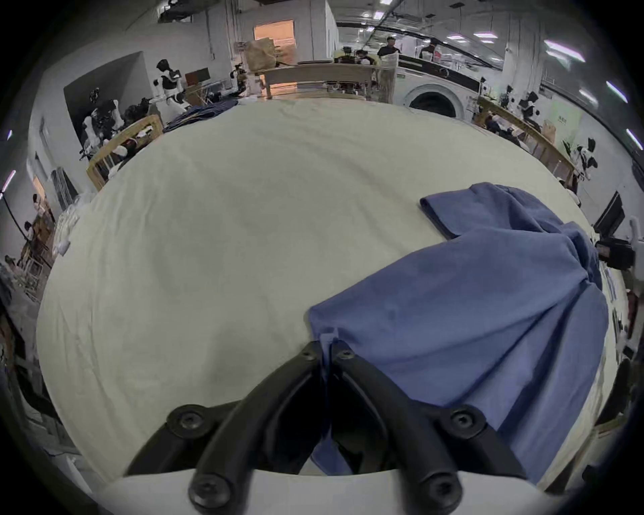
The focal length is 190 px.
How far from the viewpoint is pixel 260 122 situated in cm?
36.3

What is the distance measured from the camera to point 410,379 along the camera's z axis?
117mm

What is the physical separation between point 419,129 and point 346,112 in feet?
0.63

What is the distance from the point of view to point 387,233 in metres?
0.16

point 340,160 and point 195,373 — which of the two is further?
point 340,160

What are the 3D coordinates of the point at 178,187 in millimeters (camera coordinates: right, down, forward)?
(-209, -102, 214)

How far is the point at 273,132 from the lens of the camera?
30.9 cm

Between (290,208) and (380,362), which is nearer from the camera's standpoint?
(380,362)

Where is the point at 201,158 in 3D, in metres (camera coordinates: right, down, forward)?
(-0.216, -0.178, 0.266)

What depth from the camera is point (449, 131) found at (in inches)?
15.48

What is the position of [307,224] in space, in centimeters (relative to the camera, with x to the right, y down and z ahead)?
(-1.3, -2.9, 16.4)

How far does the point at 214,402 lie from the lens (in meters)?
0.08

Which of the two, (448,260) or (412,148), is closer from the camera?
(448,260)

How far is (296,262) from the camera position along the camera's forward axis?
0.14 m

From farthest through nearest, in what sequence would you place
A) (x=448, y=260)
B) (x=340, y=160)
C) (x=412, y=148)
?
(x=412, y=148) > (x=340, y=160) > (x=448, y=260)

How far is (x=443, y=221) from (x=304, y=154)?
7.97 inches

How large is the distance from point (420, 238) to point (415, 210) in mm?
38

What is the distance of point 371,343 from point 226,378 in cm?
10.2

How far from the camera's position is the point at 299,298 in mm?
126

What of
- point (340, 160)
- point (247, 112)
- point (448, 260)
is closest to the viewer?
point (448, 260)

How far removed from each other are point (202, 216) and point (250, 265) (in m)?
0.09

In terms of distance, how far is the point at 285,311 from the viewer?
0.397 feet

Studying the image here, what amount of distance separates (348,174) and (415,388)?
225mm
